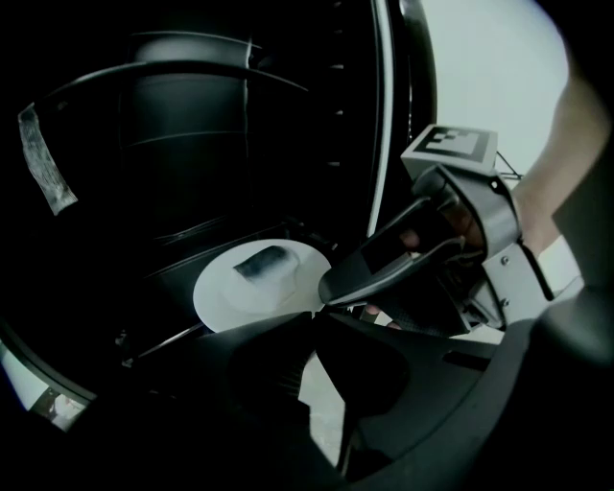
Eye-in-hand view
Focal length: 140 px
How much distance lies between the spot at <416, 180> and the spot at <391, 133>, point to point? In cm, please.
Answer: About 13.6 centimetres.
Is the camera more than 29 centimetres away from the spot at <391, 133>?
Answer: No.
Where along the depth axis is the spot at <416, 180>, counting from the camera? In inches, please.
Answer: About 2.7 inches.
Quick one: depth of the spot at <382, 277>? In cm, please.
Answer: About 7.7 centimetres.
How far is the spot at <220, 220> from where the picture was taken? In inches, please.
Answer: About 11.8 inches.
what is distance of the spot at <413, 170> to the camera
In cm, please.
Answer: About 8.0 centimetres.
